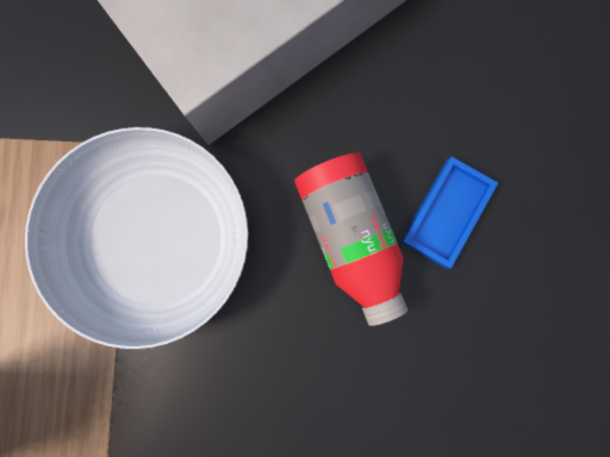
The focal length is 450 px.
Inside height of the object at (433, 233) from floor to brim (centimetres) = 0.8 cm
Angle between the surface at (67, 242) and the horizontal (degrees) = 45 deg
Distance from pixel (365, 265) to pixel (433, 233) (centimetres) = 8.0 cm
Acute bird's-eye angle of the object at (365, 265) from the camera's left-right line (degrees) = 68 deg
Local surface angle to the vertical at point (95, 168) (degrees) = 36 deg
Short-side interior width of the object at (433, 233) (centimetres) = 3.2 cm
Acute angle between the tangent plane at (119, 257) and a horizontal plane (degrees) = 0 deg
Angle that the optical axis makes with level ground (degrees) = 86 deg
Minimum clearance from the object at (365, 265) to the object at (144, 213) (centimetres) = 4.1 cm
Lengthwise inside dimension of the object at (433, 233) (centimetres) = 6.8 cm
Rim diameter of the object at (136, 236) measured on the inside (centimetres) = 14.8 cm
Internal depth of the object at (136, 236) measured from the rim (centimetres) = 4.1 cm
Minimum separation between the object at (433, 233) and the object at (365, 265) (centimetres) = 1.1 cm
